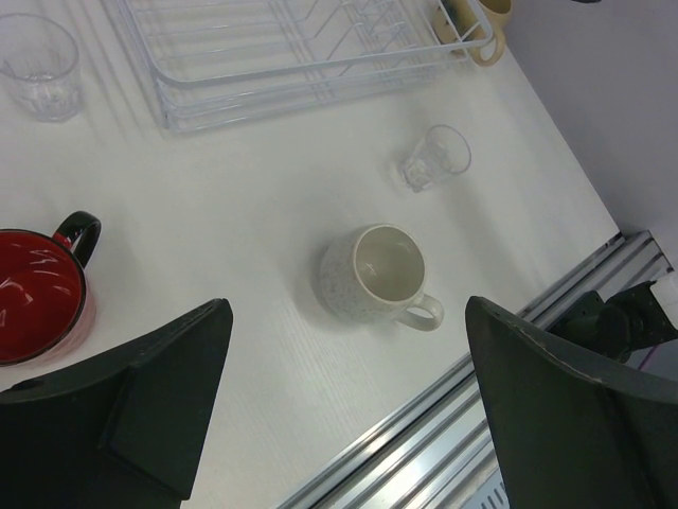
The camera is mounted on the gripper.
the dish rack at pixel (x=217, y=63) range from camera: 46.7 cm
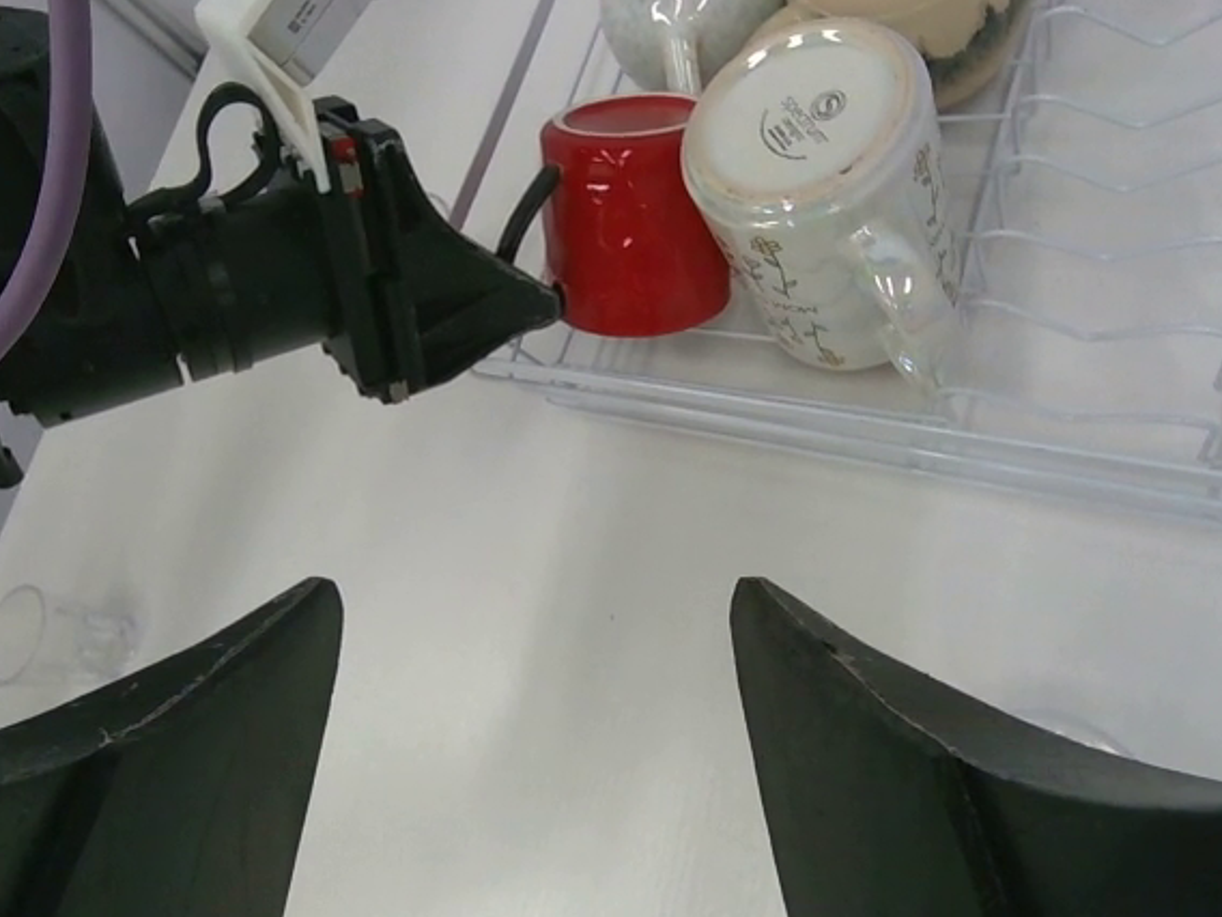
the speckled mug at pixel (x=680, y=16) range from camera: 38.7 cm
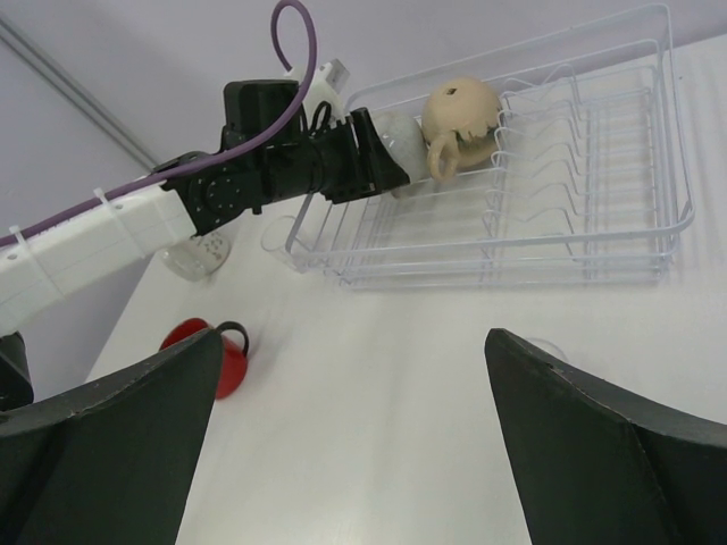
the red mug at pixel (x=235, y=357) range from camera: 59.7 cm
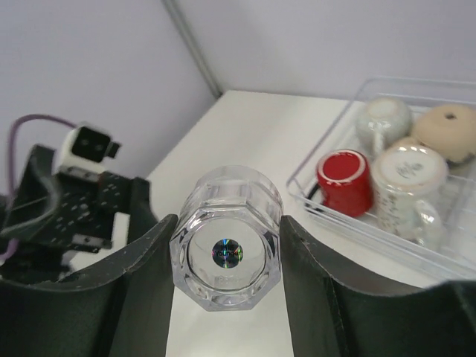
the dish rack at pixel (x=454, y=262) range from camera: 41.1 cm
